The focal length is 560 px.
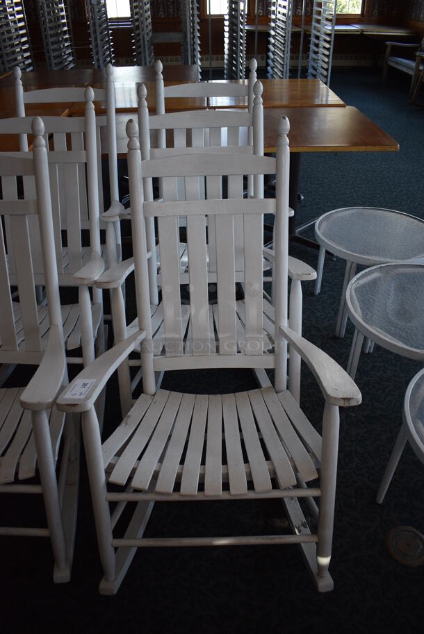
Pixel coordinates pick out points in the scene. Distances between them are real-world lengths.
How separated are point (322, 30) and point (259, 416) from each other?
405cm

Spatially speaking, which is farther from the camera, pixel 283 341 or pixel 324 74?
pixel 324 74

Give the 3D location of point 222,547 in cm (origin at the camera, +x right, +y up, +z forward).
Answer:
(3, -66, 160)

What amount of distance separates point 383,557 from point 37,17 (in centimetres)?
976

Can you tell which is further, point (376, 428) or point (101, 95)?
point (101, 95)

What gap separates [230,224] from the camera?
1.53 metres

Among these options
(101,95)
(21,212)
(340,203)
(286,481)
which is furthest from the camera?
(340,203)

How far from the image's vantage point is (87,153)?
189 cm

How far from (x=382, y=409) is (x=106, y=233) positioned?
1.22 m

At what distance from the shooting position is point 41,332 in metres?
1.75

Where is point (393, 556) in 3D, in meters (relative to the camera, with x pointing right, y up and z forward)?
(0.51, -0.67, 1.55)

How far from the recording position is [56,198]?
1.92 meters

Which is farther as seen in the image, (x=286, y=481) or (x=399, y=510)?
(x=399, y=510)

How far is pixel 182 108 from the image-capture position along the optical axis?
3.02 m

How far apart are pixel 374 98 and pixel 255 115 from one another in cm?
614

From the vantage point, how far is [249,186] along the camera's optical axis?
2.26 m

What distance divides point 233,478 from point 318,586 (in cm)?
43

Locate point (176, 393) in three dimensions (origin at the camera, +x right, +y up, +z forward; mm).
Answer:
(-102, -221, 1606)

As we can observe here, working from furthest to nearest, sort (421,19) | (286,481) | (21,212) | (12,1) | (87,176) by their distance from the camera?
1. (421,19)
2. (12,1)
3. (87,176)
4. (21,212)
5. (286,481)

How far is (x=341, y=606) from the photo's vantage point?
1425 mm

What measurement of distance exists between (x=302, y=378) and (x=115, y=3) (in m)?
9.06

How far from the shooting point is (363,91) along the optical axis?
7.92m

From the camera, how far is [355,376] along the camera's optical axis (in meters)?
2.26
